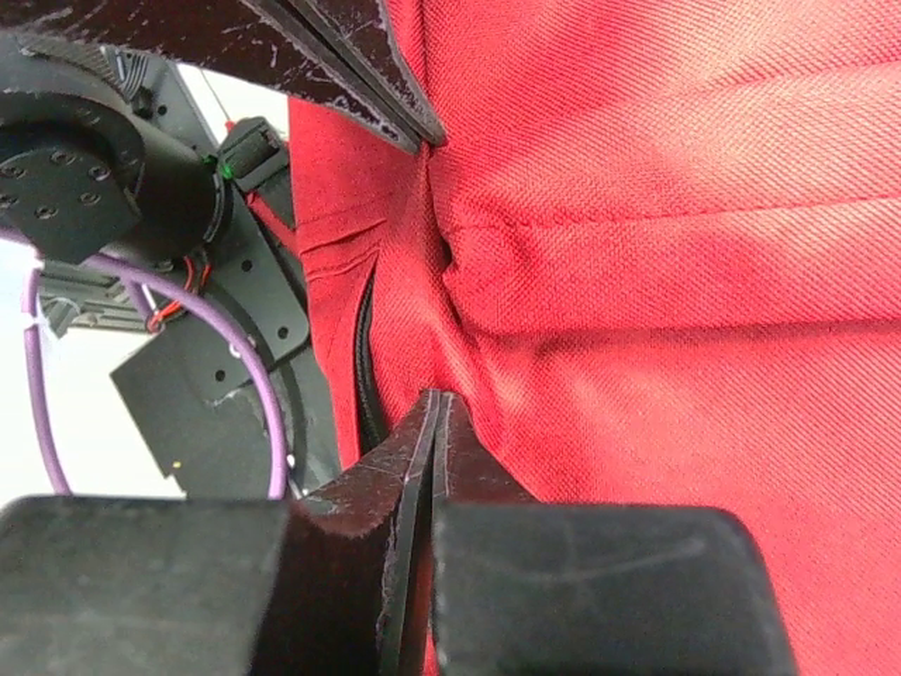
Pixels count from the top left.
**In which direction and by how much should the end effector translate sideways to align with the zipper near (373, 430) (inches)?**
Just about 0.8 inches left.

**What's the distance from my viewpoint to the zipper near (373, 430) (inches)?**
It's 6.1 inches away.

